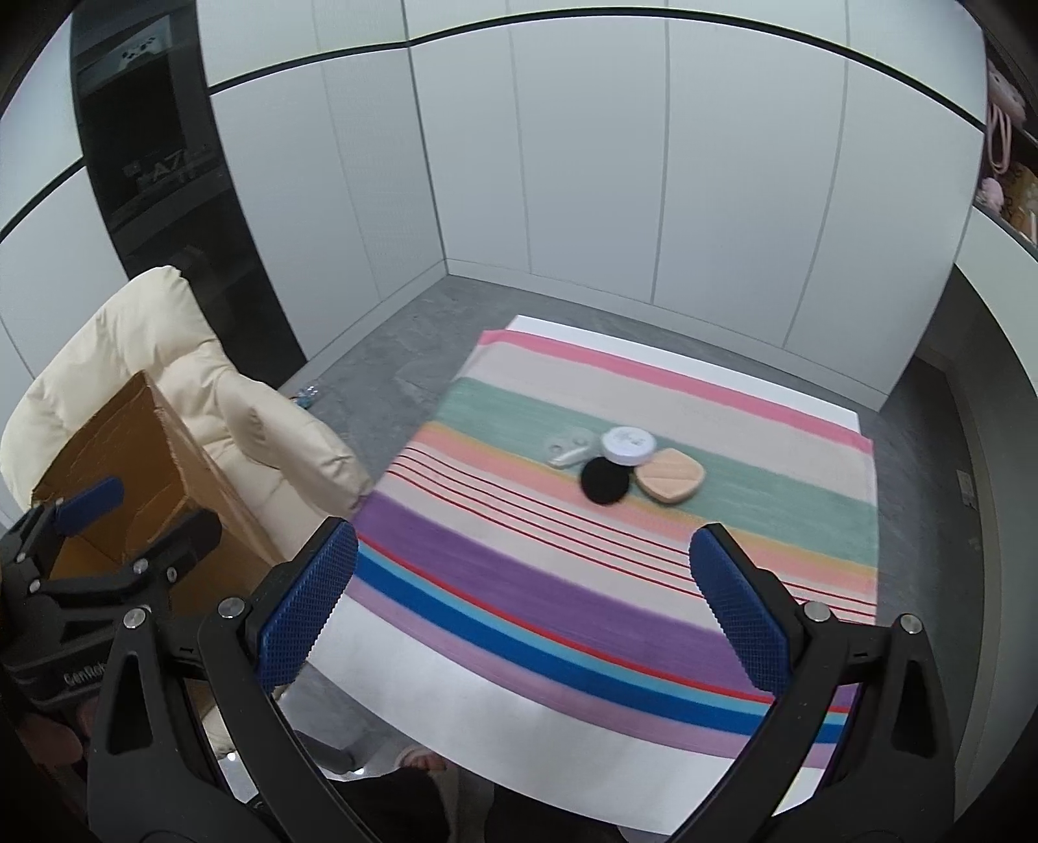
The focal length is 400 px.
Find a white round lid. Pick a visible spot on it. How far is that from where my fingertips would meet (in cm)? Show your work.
Where the fingertips would meet: pixel (523, 519), depth ≈ 12.9 cm
White round lid: pixel (625, 446), depth ≈ 39.5 cm
Ahead = object depth − fingertip depth = 39.5 − 12.9 = 26.6 cm
Right of the fingertips ≈ 10.5 cm
Down from the fingertips ≈ 0.2 cm
Distance = √(ahead² + right² + down²) = √(26.6² + 10.5² + 0.2²) = 28.6 cm
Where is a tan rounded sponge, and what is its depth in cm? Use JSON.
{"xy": [672, 475], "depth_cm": 37.1}
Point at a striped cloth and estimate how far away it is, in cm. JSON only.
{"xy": [575, 604], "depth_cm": 31.4}
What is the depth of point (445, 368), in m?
1.23
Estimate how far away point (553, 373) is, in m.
0.51
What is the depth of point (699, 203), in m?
0.93
